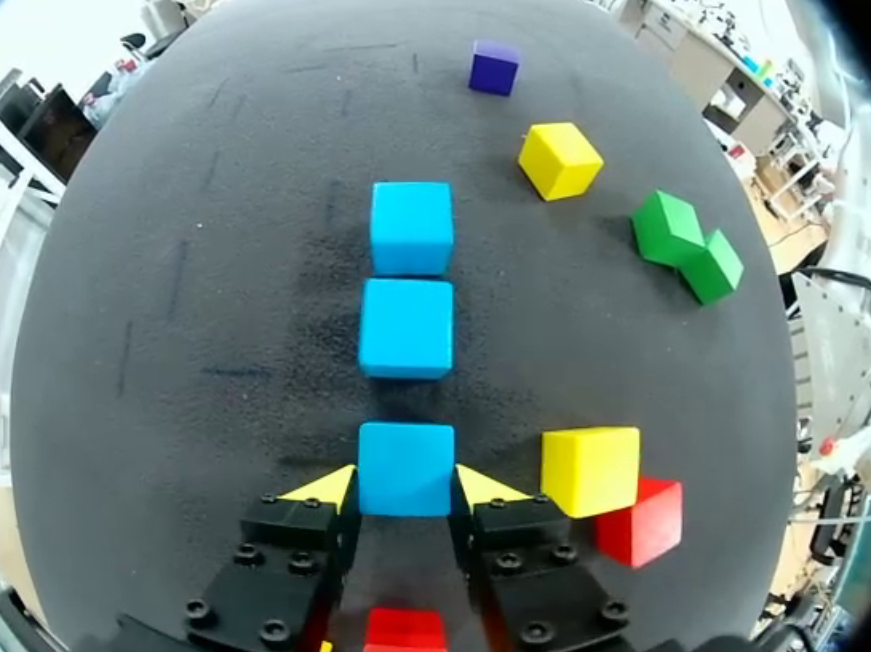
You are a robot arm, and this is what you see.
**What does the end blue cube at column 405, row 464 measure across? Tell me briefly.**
Probably around 3.0 cm.

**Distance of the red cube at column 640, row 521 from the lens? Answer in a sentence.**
It's roughly 9.4 cm from the lens.

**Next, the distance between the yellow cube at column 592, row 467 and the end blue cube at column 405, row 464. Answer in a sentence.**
They're about 6.6 cm apart.

